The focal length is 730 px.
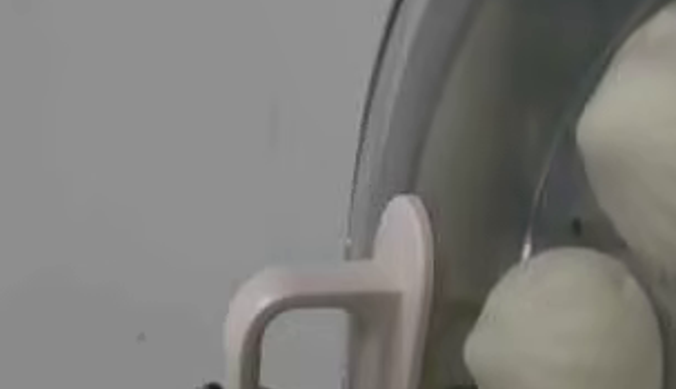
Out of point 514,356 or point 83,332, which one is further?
point 83,332

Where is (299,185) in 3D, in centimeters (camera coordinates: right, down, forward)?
(-2.9, -0.6, 51.1)

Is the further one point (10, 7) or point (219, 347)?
point (219, 347)

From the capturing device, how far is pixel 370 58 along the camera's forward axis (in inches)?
20.10

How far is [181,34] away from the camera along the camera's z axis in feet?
1.572

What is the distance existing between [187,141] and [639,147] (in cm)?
33.6

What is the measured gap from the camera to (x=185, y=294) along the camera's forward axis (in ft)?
1.632

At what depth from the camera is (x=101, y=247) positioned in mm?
478

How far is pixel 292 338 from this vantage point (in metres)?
0.524

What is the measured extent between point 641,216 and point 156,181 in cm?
34.1

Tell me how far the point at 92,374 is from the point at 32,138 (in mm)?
168

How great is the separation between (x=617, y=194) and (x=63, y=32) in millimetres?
368

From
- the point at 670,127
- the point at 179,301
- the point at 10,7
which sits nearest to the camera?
the point at 670,127

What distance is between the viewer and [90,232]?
475 mm

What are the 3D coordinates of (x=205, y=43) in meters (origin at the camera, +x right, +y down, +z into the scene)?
(-0.089, -0.100, 0.484)

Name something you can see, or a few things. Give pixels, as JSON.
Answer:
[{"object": "glass lid", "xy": [461, 83]}]

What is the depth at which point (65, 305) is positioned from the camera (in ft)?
1.558

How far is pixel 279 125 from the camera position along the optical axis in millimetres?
503
